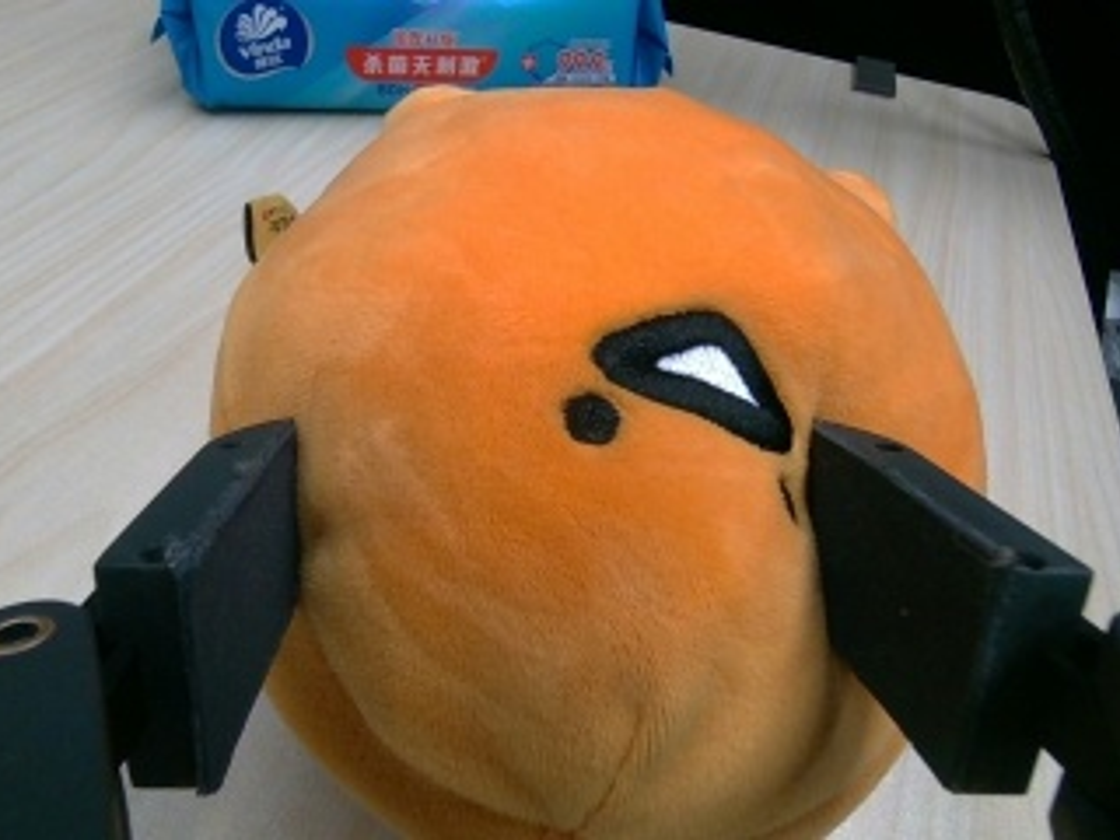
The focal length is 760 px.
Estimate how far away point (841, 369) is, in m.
0.09
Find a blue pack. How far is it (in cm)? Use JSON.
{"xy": [421, 43], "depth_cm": 30.0}
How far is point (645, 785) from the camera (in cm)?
7.2
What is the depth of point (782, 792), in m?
0.08
